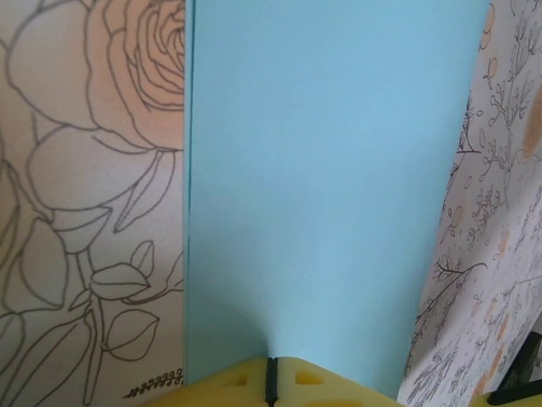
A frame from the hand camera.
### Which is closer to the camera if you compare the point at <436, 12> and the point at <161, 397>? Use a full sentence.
Between the point at <161, 397> and the point at <436, 12>, the nearer to the camera turns out to be the point at <161, 397>.

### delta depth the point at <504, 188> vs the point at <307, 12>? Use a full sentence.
The camera's distance to the point at <504, 188> is greater than its distance to the point at <307, 12> by 13.3 centimetres.

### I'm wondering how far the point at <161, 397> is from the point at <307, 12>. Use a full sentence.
Between the point at <307, 12> and the point at <161, 397>, the distance is 7.2 centimetres.

